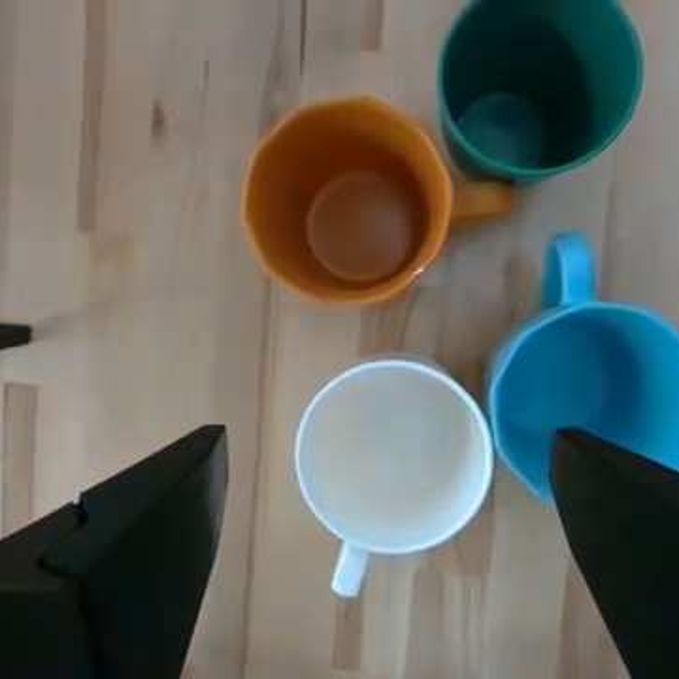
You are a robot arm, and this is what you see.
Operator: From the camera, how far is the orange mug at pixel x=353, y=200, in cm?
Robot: 34.3
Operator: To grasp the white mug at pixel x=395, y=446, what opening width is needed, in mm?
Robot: 86
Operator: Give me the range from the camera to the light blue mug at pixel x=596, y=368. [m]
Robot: 0.336
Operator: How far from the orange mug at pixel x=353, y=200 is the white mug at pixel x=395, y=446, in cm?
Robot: 14.0
